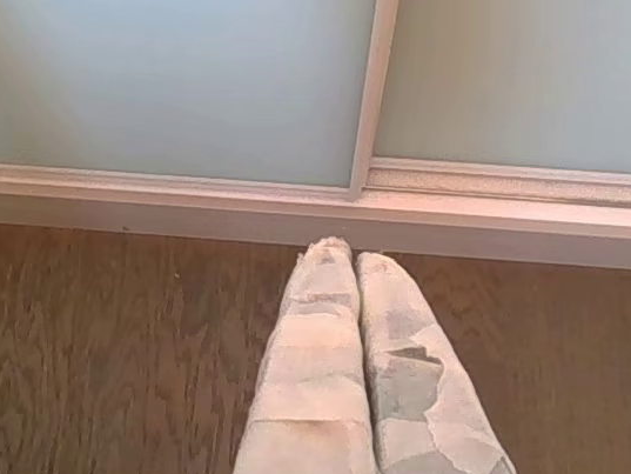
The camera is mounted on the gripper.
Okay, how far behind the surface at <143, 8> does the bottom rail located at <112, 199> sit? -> Looks like 20.3 centimeters.
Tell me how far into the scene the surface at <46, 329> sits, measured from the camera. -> The surface at <46, 329> sits about 77.6 centimeters away.
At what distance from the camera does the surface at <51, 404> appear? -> Roughly 73.6 centimeters.
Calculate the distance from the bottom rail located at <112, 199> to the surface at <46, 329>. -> Looks like 15.4 centimeters.
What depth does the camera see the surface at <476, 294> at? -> Looks like 82.7 centimeters.
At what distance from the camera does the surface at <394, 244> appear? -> Looks like 81.3 centimeters.
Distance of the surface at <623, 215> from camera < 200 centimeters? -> Yes.
